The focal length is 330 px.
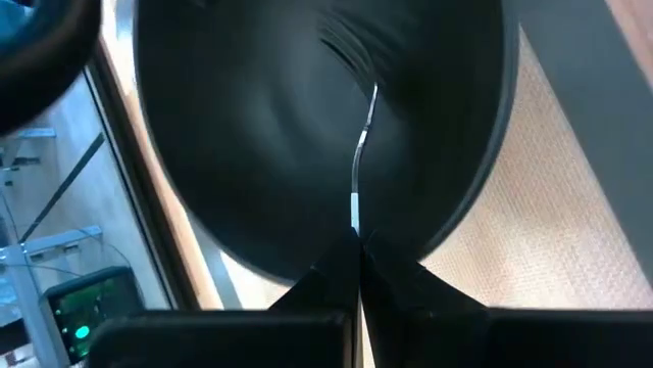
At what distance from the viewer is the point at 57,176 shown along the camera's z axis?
282.6 cm

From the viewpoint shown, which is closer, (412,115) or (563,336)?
(563,336)

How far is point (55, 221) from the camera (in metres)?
3.127

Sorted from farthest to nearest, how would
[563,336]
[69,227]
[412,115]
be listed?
[69,227] > [412,115] > [563,336]

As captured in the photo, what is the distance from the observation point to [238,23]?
16.2cm

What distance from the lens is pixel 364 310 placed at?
9.2 cm

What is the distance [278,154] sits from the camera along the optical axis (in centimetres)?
18.1

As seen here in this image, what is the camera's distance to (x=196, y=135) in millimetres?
166

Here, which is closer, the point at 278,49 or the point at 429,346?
the point at 429,346

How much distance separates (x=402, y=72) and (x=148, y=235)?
0.905 ft

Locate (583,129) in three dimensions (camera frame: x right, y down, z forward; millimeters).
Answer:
(96, -22, 123)

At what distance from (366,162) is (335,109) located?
0.112 feet

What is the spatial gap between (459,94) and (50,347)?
3.173 metres

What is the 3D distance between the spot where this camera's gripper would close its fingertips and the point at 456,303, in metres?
0.051

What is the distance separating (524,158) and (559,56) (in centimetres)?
4.0

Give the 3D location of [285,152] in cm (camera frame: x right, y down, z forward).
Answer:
(-2.4, -1.9, 18.2)

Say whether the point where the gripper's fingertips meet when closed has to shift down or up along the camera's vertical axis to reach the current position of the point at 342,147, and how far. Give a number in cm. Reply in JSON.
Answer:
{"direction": "up", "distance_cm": 4.0}

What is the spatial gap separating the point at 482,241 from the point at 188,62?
0.163 metres

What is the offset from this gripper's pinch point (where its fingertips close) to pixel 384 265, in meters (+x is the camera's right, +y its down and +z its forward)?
(0.003, -0.001, -0.032)

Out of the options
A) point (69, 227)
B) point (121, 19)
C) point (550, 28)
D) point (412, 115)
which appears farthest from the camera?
point (69, 227)

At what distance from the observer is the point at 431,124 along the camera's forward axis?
0.152m

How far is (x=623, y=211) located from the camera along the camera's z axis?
121 millimetres

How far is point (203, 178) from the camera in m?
0.161

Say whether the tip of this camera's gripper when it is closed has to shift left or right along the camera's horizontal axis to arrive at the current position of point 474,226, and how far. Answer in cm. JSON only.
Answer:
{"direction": "right", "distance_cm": 5.8}

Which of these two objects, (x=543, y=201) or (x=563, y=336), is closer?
(x=563, y=336)

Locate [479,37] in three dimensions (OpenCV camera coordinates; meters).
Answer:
(0.060, -0.060, 0.131)

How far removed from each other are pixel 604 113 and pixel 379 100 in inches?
3.56
